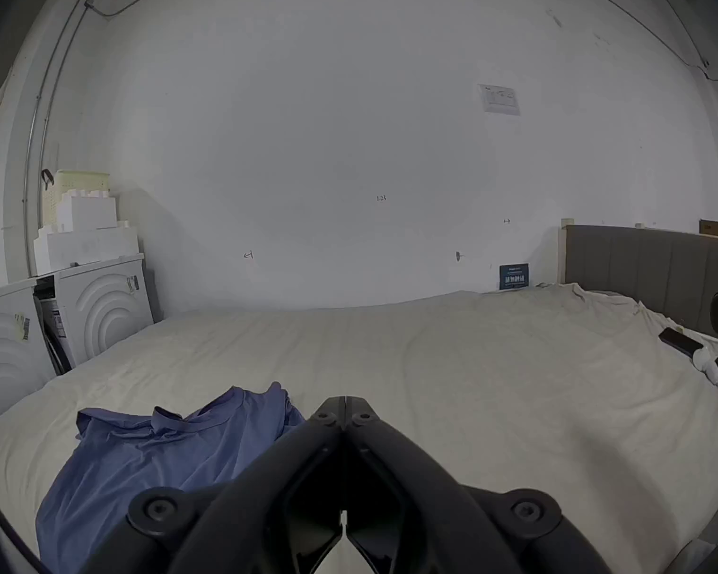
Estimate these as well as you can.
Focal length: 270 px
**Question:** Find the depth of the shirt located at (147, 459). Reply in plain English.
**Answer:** Seen from the camera, the shirt located at (147, 459) lies at a depth of 28.7 cm.

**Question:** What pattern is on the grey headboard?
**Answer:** Vertical lines or channels

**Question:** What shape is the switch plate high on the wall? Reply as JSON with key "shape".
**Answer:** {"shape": "rectangular"}

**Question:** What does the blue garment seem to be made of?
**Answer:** Soft fabric

